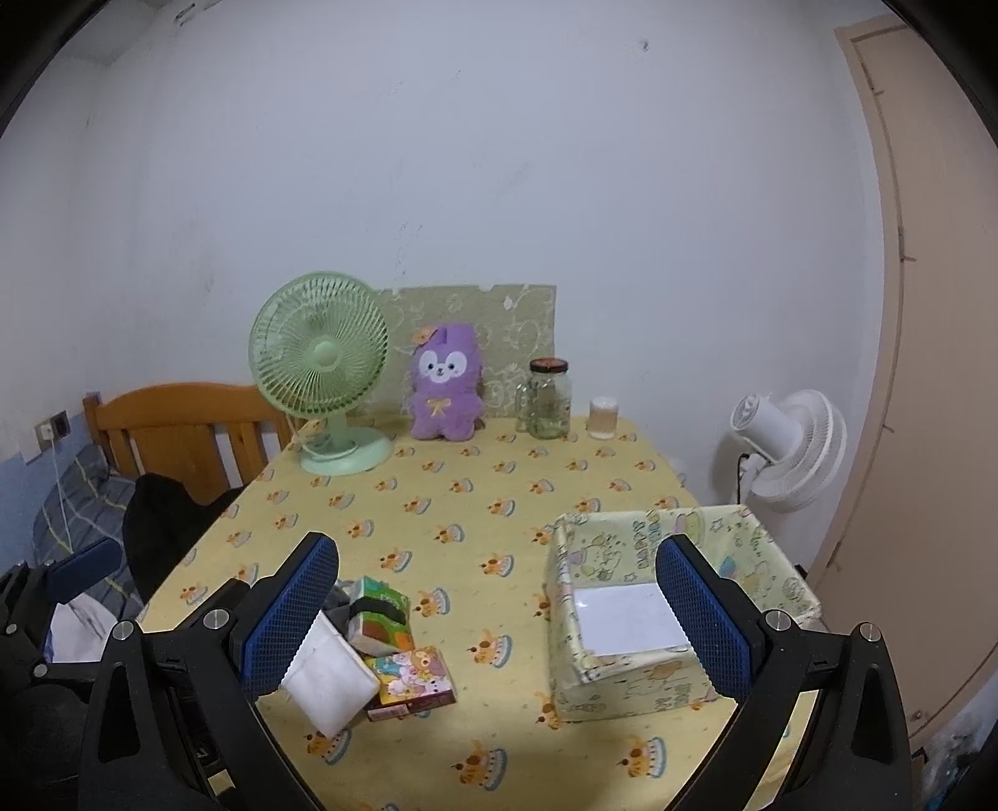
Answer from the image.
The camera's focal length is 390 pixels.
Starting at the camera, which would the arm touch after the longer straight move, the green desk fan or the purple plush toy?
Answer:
the purple plush toy
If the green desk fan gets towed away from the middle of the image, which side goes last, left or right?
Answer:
right
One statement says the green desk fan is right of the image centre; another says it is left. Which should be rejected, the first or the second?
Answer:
the first
